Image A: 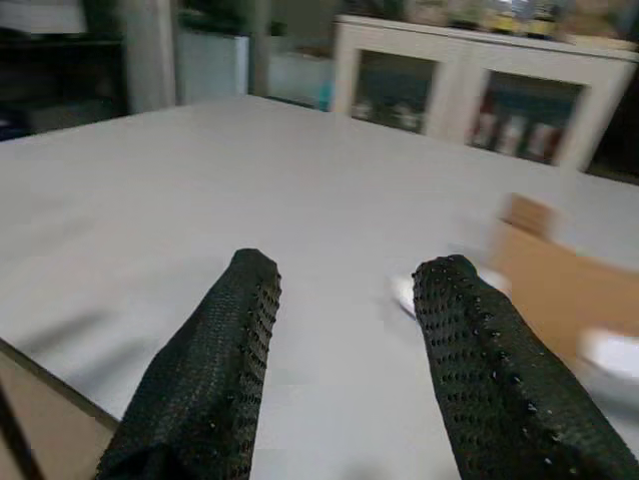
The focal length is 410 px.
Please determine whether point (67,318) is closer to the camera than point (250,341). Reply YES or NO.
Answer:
NO
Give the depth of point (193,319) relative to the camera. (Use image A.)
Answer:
Close to 69 mm.
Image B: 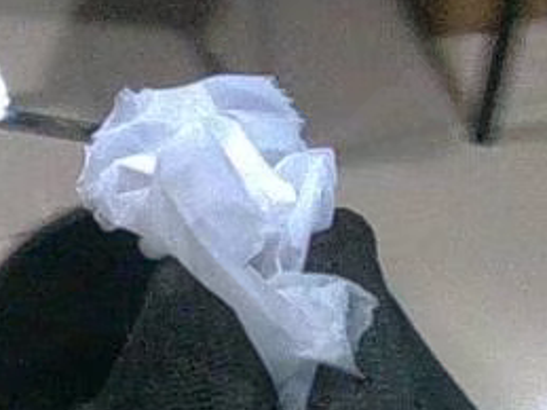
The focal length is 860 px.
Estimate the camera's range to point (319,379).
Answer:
67 mm.
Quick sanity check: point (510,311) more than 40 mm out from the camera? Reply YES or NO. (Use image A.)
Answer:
YES
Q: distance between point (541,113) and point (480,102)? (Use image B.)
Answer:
It's about 102 mm.
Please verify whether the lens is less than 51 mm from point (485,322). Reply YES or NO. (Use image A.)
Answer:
NO
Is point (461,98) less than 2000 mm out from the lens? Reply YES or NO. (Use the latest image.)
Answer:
YES
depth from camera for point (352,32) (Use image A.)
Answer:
Approximately 1120 mm.
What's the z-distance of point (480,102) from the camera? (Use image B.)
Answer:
About 957 mm from the camera.
